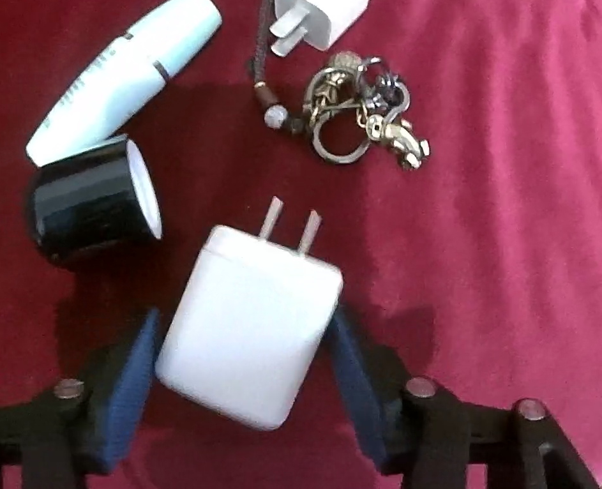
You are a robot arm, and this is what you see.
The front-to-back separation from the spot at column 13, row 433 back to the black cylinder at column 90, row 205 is four centimetres.
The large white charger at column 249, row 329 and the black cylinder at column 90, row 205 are six centimetres apart.
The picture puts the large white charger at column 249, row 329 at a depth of eleven centimetres.
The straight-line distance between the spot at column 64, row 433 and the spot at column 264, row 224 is nine centimetres.
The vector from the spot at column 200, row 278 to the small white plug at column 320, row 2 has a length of ten centimetres.
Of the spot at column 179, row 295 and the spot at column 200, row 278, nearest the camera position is the spot at column 200, row 278.
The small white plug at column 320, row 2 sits twelve centimetres from the camera.
